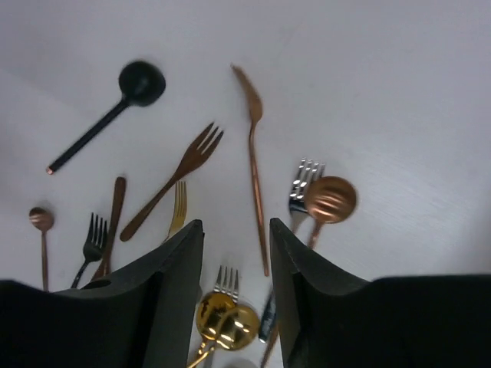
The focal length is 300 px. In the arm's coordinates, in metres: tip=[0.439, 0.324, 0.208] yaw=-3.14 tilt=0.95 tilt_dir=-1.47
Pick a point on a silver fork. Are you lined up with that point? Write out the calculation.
Silver fork: pixel (311, 170)
Spot straight below the gripper: (265, 215)
Gap right in the picture ≈ 0.047 m
Gap up in the picture ≈ 0.045 m
Picture right, in the arm's axes = (cos(yaw), sin(yaw)) = (cos(-3.14), sin(-3.14)) = (-1.000, -0.002)
Picture up, in the arm's axes = (-sin(yaw), cos(yaw)) = (0.002, -1.000)
Move = gap right × picture right + gap up × picture up = 0.047 × (-1.000, -0.002) + 0.045 × (0.002, -1.000) = (-0.047, -0.045) m
Goal = tip + move = (0.439, 0.324) + (-0.047, -0.045) = (0.392, 0.279) m
Length of the move = √((-0.047)² + (-0.045)²) = 0.065 m
Lined up (within 0.02 m)? 0.065 ≥ 0.02, so no
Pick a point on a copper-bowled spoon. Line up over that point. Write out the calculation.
Copper-bowled spoon: pixel (330, 199)
Spot straight below the gripper: (265, 215)
Gap right in the picture ≈ 0.064 m
Gap up in the picture ≈ 0.015 m
Picture right, in the arm's axes = (cos(yaw), sin(yaw)) = (cos(-3.14), sin(-3.14)) = (-1.000, -0.002)
Picture up, in the arm's axes = (-sin(yaw), cos(yaw)) = (0.002, -1.000)
Move = gap right × picture right + gap up × picture up = 0.064 × (-1.000, -0.002) + 0.015 × (0.002, -1.000) = (-0.064, -0.015) m
Goal = tip + move = (0.439, 0.324) + (-0.064, -0.015) = (0.375, 0.309) m
Length of the move = √((-0.064)² + (-0.015)²) = 0.066 m
Lined up already (within 0.02 m)? 0.066 ≥ 0.02, so no
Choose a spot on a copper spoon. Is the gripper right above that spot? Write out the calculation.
Copper spoon: pixel (41, 218)
Spot straight below the gripper: (265, 215)
Gap right in the picture ≈ -0.256 m
Gap up in the picture ≈ -0.002 m
Picture right, in the arm's axes = (cos(yaw), sin(yaw)) = (cos(-3.14), sin(-3.14)) = (-1.000, -0.002)
Picture up, in the arm's axes = (-sin(yaw), cos(yaw)) = (0.002, -1.000)
Move = gap right × picture right + gap up × picture up = -0.256 × (-1.000, -0.002) + (-0.002) × (0.002, -1.000) = (0.256, 0.003) m
Goal = tip + move = (0.439, 0.324) + (0.256, 0.003) = (0.695, 0.327) m
Length of the move = √(0.256² + 0.003²) = 0.256 m
Lined up (within 0.02 m)? 0.256 ≥ 0.02, so no
